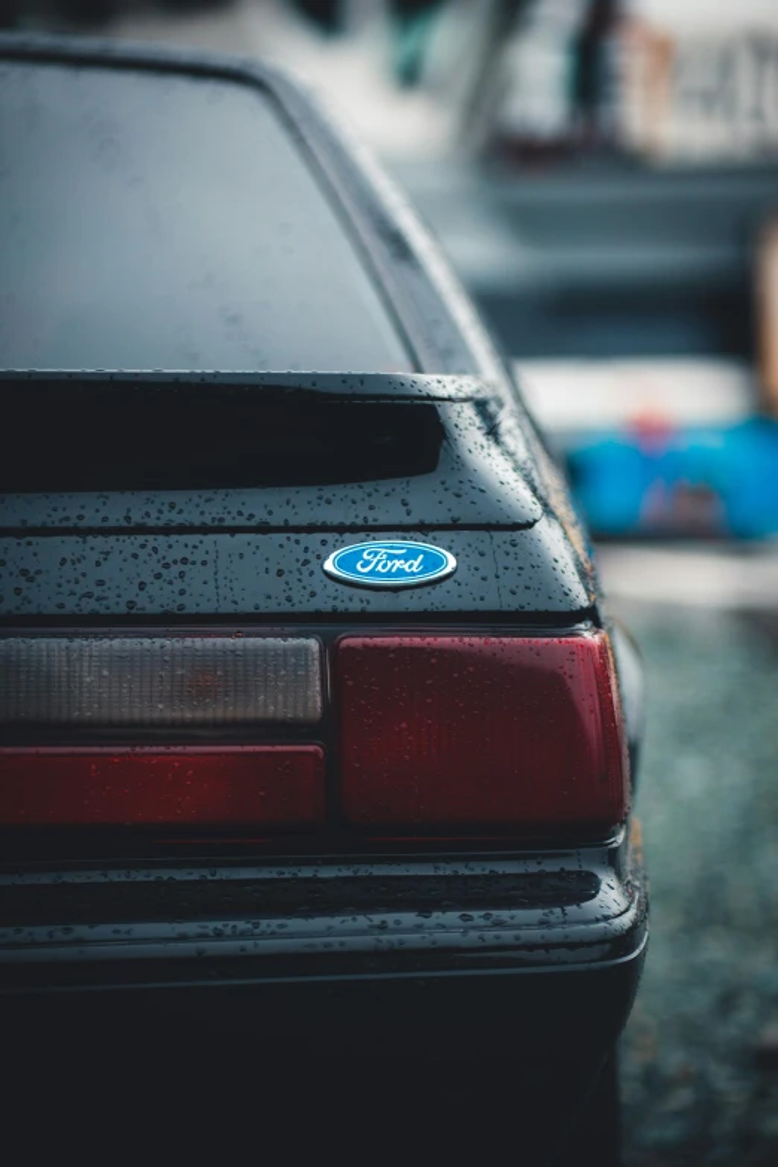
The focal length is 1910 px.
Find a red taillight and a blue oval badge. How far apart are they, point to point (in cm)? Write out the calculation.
Red taillight: at (480, 732), depth ≈ 162.6 cm
Blue oval badge: at (389, 564), depth ≈ 163.3 cm
Gap across the image ≈ 16.3 cm
Depth gap = 163.3 − 162.6 = 0.7 cm
Total distance = √(gap across the image² + depth gap²) = √(16.3² + 0.7²) = 16.3 cm
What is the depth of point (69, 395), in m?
1.616
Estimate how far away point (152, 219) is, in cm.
198.5
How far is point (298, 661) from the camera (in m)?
1.605
